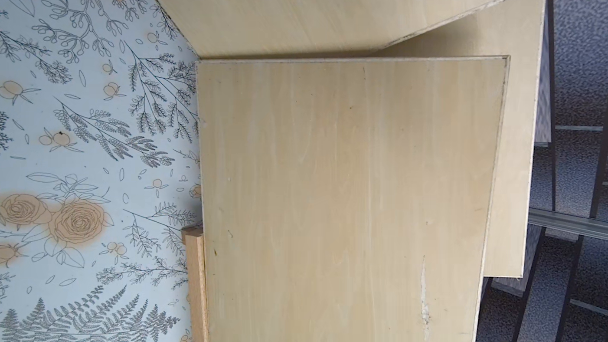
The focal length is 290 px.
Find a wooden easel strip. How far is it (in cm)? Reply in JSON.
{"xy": [193, 233], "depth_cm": 34.8}
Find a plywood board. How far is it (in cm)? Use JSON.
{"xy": [349, 152], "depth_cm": 27.8}
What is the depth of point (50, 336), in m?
0.292
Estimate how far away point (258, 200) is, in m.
0.312
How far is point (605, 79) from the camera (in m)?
0.459
